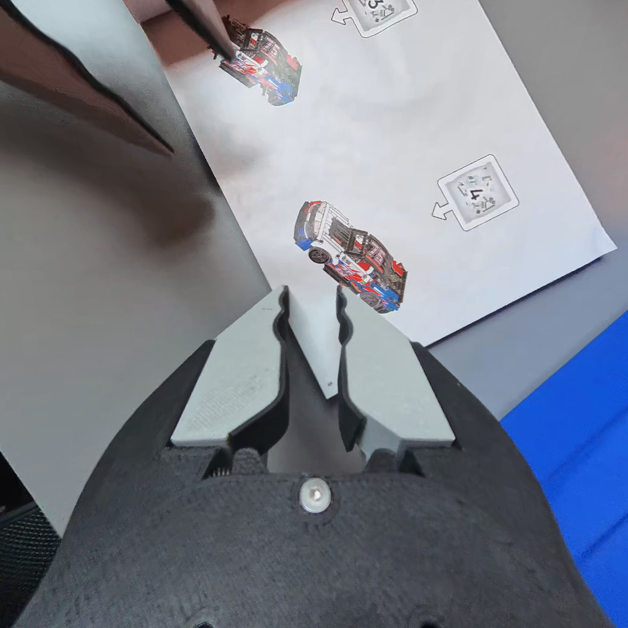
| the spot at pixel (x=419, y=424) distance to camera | 6.7 cm. |
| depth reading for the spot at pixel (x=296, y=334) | 15.6 cm. |
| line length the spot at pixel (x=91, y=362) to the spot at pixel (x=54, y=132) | 14.2 cm. |
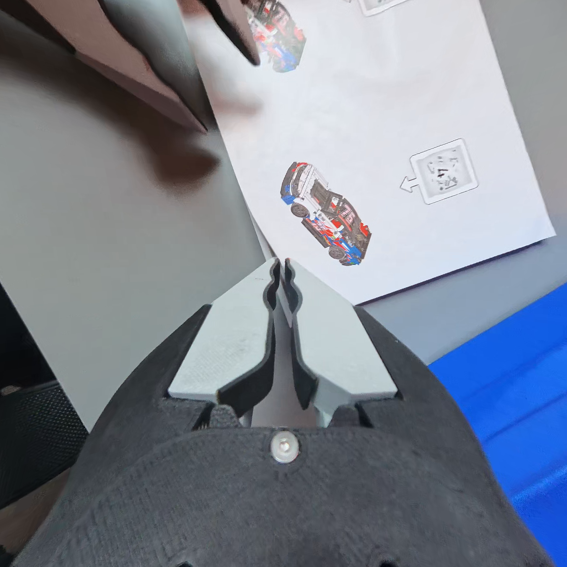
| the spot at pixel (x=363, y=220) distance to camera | 16.8 cm. |
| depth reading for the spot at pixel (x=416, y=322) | 17.1 cm. |
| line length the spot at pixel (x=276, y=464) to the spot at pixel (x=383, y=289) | 14.6 cm. |
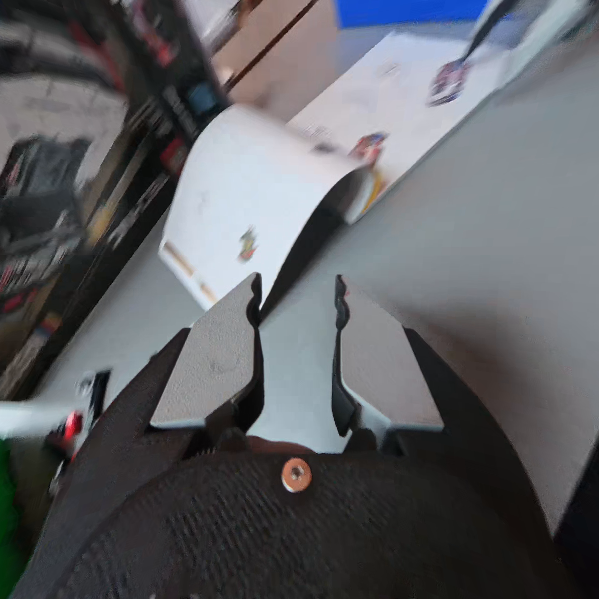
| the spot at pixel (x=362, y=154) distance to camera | 28.6 cm. |
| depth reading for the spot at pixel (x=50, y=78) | 23.0 cm. |
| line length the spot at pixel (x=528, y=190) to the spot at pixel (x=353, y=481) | 28.3 cm. |
